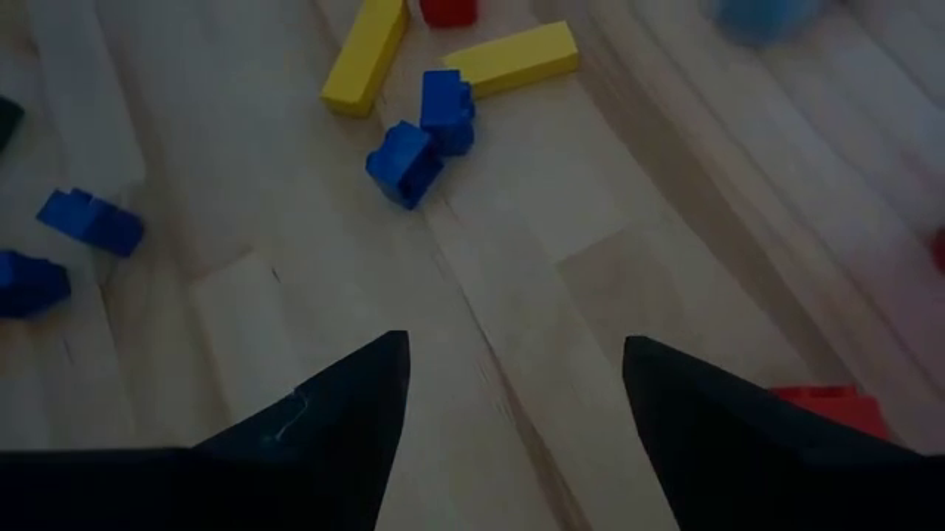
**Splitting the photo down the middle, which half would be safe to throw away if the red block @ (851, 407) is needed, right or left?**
Left.

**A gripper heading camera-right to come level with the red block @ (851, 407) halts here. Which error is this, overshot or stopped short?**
Stopped short.

